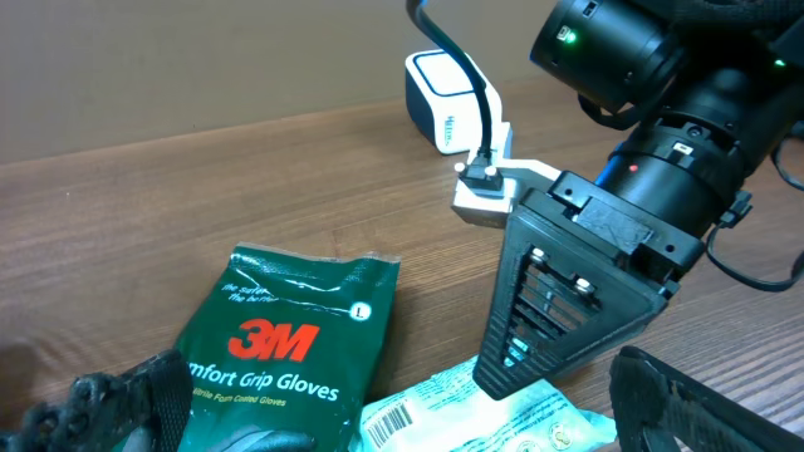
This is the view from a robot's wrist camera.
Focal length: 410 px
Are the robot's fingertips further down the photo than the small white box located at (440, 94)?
Yes
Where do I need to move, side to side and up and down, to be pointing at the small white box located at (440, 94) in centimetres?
4.1 centimetres right, 0.3 centimetres up
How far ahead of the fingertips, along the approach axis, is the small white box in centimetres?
41.2 centimetres
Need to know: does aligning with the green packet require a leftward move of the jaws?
Yes
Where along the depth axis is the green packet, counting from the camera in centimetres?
26.0 centimetres
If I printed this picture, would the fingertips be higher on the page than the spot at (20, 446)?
Yes
